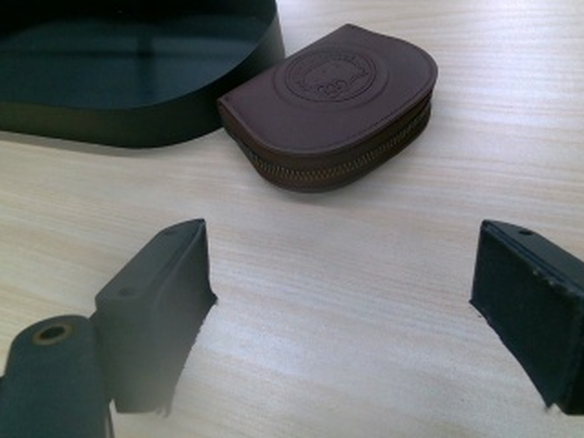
Query: Camera-to-black oval tray at (95, 72) range? I need it in cm.
Result: 29.3 centimetres
Query: Tell me if the brown zip pouch at (329, 114) would slide into a 20 centimetres opening without touching the sides. True or false?
Result: True
Query: How far apart, point to point, are the black oval tray at (95, 72) and the brown zip pouch at (329, 114)? I need it in cm.
Result: 20.6 centimetres
